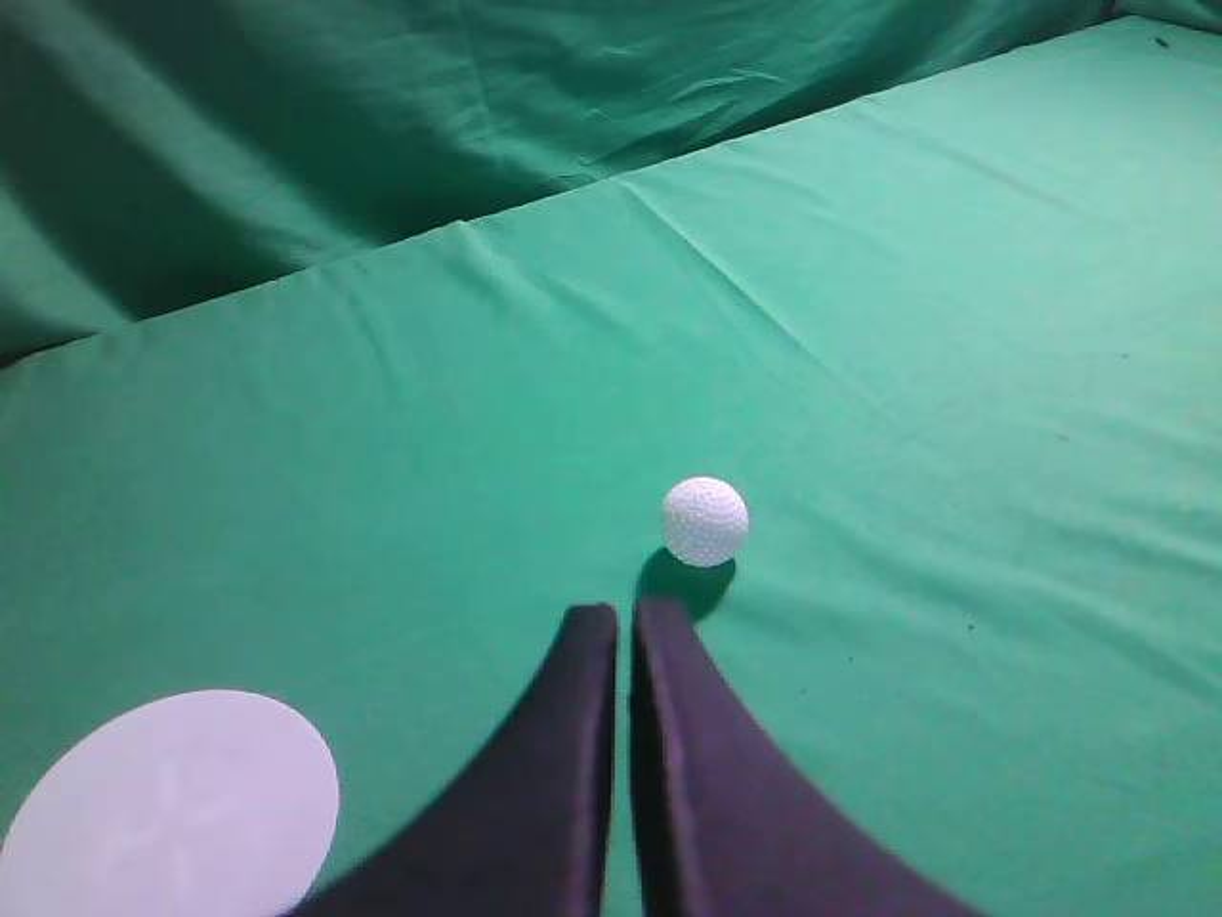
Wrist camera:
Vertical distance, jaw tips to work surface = 22.9 cm
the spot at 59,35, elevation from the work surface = 18.1 cm
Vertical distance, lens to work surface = 33.0 cm
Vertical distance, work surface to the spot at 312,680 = 0.0 cm
